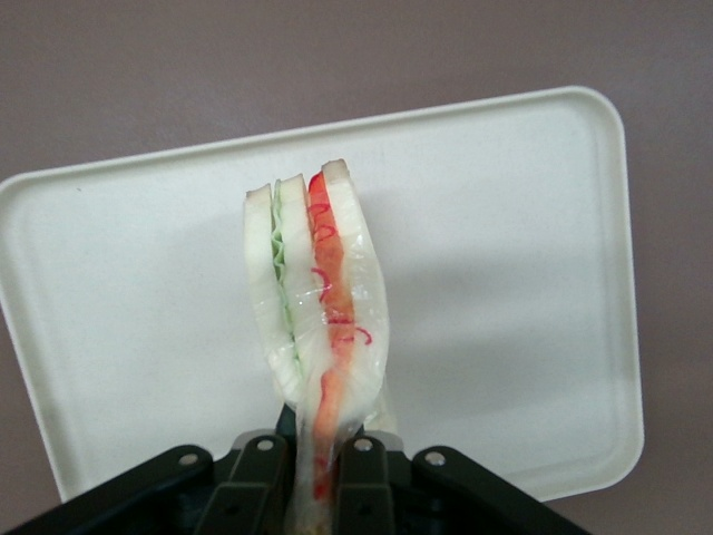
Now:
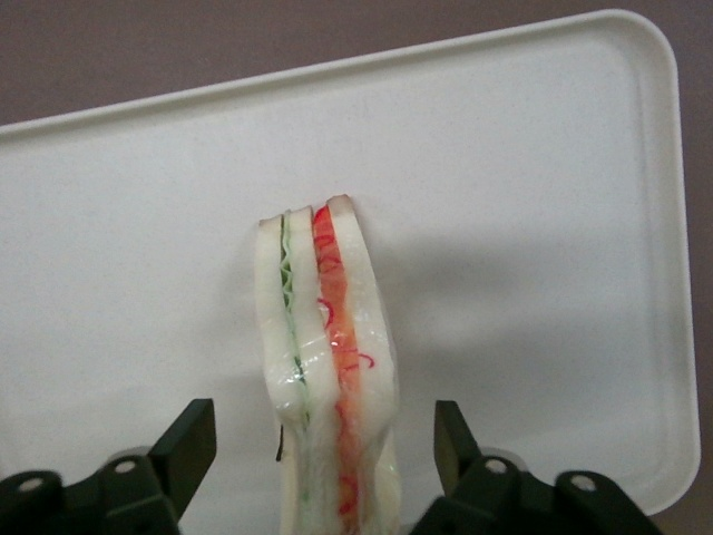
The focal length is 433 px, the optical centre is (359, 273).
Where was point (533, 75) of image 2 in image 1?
[514, 132]
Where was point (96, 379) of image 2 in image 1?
[154, 367]
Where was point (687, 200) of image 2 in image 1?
[634, 233]
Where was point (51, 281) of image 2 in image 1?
[123, 285]
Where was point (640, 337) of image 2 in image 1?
[597, 342]
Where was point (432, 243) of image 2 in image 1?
[432, 262]
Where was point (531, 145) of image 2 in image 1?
[512, 187]
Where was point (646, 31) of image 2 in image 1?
[601, 103]
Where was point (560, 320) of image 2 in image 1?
[533, 327]
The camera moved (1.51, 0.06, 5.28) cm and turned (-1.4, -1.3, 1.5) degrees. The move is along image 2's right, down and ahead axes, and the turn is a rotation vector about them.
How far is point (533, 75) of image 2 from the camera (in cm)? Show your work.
Match in image 1: (514, 132)
Lens distortion: small
With the camera's turn undone = (514, 132) rotated by (1.4, 1.3, -1.5) degrees = (523, 115)
Shift in y = 115 - 75 = 40 px
Pixels from centre = 115 - 273 = -158 px
Depth = (focal length * move down - pixels from centre * move ahead) / shift = (433 * 0.06 - (-158) * 5.28) / 40 = (25.98 - (-834.24)) / 40 = 860.22 / 40 = 21.5 cm
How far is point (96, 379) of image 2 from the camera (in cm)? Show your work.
Match in image 1: (154, 367)
Lens distortion: small
With the camera's turn undone = (154, 367) rotated by (1.4, 1.3, -1.5) degrees = (169, 360)
Shift in x = 169 - 96 = 73 px
Pixels from centre = 169 - 359 = -190 px
Depth = (focal length * move right - pixels from centre * move ahead) / shift = (433 * 1.51 - (-190) * 5.28) / 73 = (653.83 - (-1003.2)) / 73 = 1657.03 / 73 = 22.7 cm
